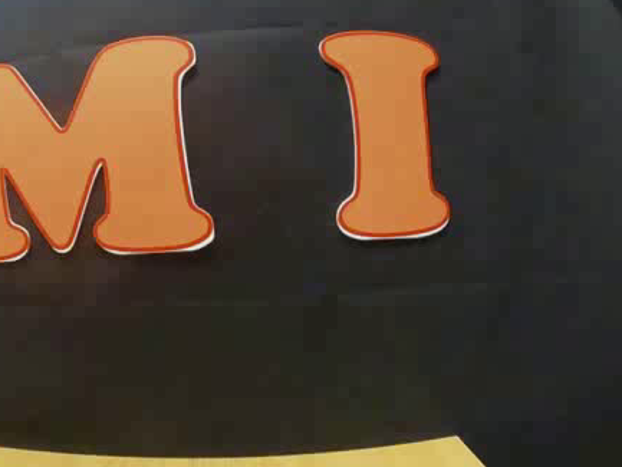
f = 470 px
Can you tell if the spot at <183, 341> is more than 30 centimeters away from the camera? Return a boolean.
True
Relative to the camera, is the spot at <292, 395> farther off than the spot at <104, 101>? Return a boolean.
True
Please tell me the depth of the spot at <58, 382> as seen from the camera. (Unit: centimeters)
Approximately 53.1 centimeters.
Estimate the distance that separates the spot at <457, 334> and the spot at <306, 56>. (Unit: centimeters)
The distance is about 43.5 centimeters.
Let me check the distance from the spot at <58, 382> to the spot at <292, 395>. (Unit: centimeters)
It comes to 31.8 centimeters.
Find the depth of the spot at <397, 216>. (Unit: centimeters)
The depth is 58.4 centimeters.
